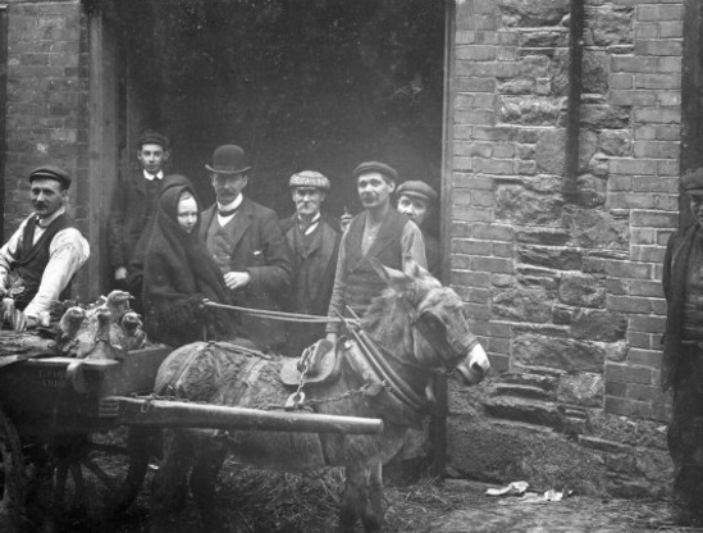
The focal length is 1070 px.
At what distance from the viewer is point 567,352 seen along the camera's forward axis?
7502 mm

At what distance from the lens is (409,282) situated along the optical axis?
5.78 m

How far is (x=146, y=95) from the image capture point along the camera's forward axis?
9.92 m

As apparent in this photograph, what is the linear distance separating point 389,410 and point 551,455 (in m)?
2.19

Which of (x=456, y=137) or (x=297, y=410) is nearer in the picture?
(x=297, y=410)

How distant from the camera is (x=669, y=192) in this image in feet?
23.4

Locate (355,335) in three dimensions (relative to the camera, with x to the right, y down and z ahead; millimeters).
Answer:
(21, 376, 5888)

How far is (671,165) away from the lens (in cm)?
710

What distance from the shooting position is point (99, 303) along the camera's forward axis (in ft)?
21.1

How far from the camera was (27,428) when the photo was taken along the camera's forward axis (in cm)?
610

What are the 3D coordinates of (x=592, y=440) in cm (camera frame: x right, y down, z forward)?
(167, 120, 743)

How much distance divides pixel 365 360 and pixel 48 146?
457cm

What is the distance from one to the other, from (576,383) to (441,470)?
4.01ft

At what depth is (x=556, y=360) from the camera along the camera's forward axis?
7.54 metres

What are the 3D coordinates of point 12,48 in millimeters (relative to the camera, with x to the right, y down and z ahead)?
(-2951, -1899, 9321)

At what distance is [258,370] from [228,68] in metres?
5.95

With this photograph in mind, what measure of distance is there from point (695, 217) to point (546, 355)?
1539 mm

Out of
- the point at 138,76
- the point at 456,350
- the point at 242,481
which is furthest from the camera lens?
the point at 138,76

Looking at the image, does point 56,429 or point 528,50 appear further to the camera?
point 528,50

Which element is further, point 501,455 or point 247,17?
point 247,17

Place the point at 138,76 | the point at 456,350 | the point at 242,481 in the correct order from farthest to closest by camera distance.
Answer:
the point at 138,76 → the point at 242,481 → the point at 456,350

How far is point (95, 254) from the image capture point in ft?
30.3

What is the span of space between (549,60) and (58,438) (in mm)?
4101
